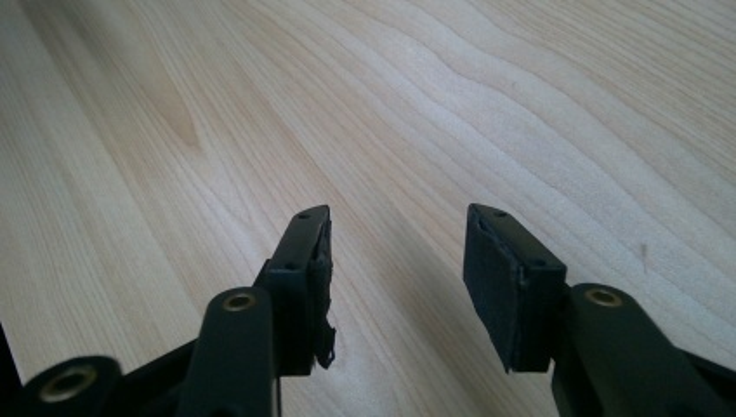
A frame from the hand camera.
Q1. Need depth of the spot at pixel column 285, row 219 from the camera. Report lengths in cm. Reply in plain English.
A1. The image puts the spot at pixel column 285, row 219 at a depth of 15.5 cm.

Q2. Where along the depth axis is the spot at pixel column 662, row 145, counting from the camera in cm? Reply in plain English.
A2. The distance from the camera to the spot at pixel column 662, row 145 comes out to 13.3 cm.

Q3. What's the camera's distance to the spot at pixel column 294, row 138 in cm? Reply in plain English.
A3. Measured from the camera, the spot at pixel column 294, row 138 is 16.5 cm away.

